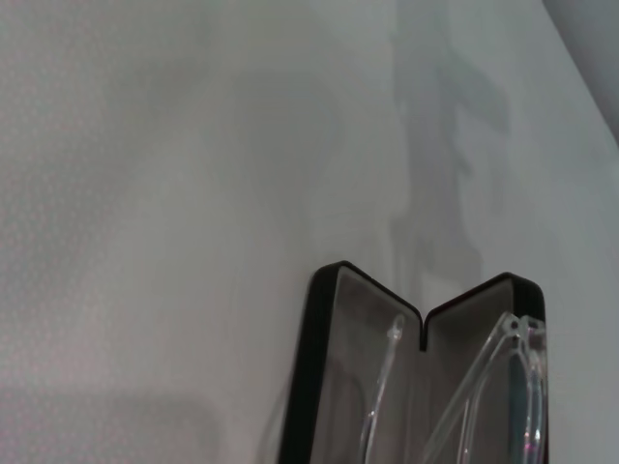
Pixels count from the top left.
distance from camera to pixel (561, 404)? approximately 0.439 meters
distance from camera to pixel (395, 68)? approximately 0.372 meters
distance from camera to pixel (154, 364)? approximately 0.202 meters
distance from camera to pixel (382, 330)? approximately 0.286 meters
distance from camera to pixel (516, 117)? approximately 0.506 meters
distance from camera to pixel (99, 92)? approximately 0.209 meters
